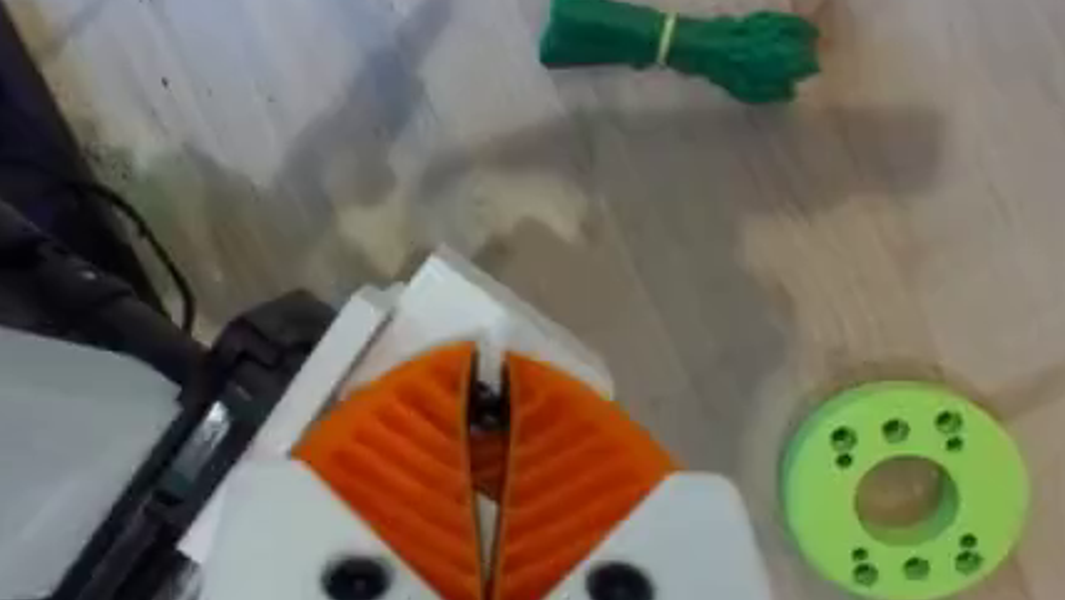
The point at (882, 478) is 0.0 cm above the table.
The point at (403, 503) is 27.0 cm above the table.
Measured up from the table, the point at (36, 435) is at 21.9 cm.
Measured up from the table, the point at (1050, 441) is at 0.0 cm.
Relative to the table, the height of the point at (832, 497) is 1.6 cm.
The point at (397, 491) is 26.8 cm above the table.
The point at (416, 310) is 17.8 cm above the table.
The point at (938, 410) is 1.7 cm above the table.
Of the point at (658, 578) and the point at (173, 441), the point at (173, 441) is lower.
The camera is 37.1 cm above the table.
